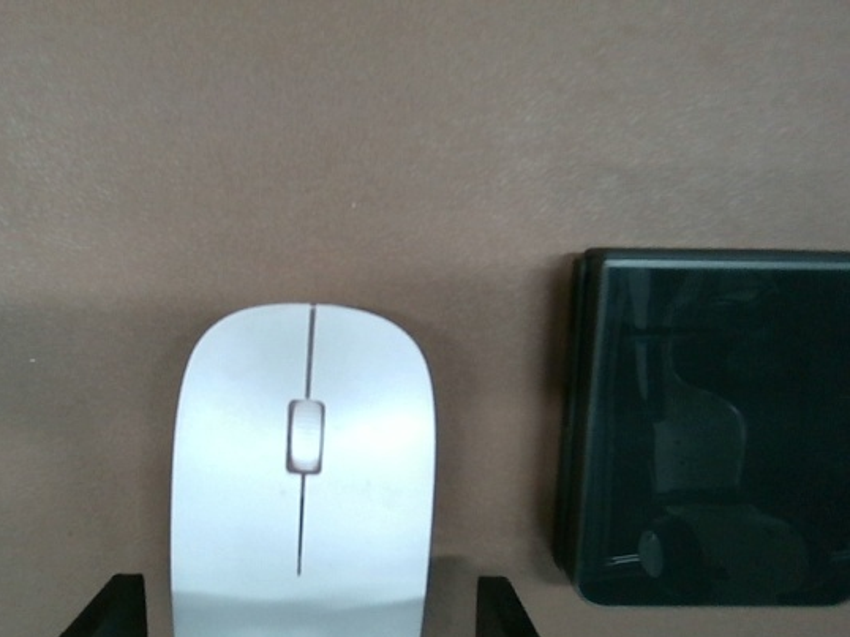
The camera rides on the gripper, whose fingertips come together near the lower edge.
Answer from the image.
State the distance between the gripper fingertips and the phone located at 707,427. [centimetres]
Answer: About 10.8 cm from the phone located at 707,427.
